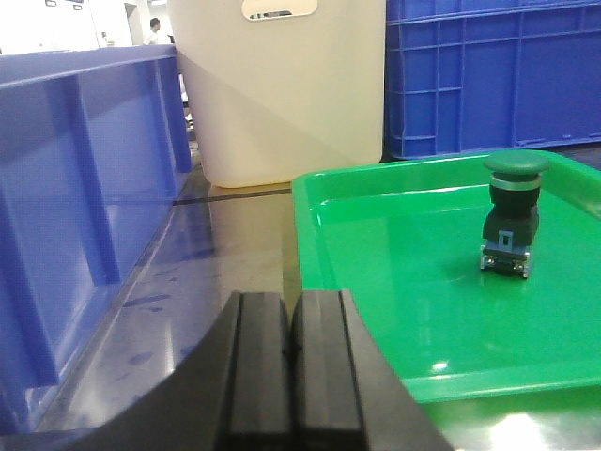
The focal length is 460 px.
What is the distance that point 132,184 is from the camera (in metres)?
0.380

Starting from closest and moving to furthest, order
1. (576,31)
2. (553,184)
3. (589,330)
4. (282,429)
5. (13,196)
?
(282,429)
(13,196)
(589,330)
(553,184)
(576,31)

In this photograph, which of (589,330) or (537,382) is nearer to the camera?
(537,382)

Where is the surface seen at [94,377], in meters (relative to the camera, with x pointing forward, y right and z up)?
(0.252, -0.104, -0.092)

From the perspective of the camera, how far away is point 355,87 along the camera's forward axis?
1.681ft

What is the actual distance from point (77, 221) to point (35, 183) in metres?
0.048

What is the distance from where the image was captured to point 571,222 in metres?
0.370

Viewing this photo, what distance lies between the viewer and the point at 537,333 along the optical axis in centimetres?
24.9

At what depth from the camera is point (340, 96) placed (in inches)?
20.19

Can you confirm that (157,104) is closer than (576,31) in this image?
Yes

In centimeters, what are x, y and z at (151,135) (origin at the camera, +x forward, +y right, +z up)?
(44.1, -13.0, 6.6)

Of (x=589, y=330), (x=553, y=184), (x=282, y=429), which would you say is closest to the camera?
(x=282, y=429)

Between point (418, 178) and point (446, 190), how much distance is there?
3.0 cm

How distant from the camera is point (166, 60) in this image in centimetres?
49.6

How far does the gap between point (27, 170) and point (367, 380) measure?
0.679ft

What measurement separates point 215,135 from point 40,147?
0.295 meters

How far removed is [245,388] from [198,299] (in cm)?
25.6

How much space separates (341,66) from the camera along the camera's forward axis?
19.71 inches

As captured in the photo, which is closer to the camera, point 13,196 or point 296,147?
point 13,196

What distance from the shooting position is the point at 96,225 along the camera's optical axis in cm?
29.8

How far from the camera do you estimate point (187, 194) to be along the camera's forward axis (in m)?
0.546

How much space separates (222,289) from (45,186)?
138 millimetres

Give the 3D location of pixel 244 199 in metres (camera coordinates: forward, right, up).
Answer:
(0.512, -0.049, 0.006)
